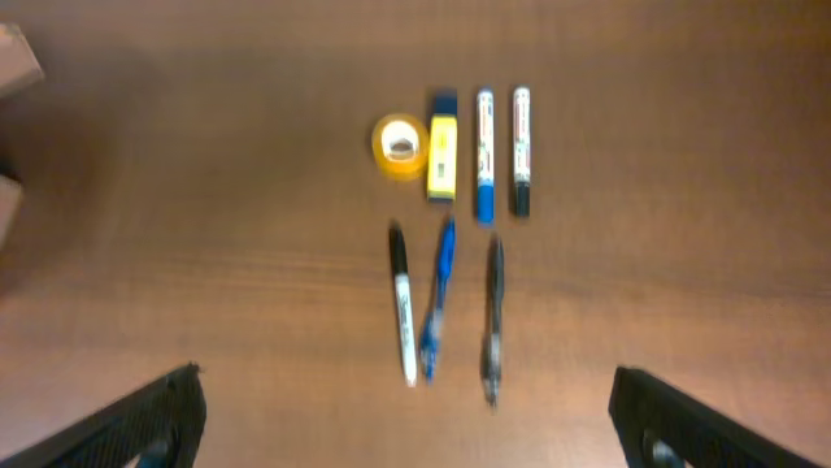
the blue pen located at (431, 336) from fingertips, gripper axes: 1.5 cm right, 15.7 cm down, 21.8 cm forward
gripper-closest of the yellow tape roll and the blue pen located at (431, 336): The blue pen
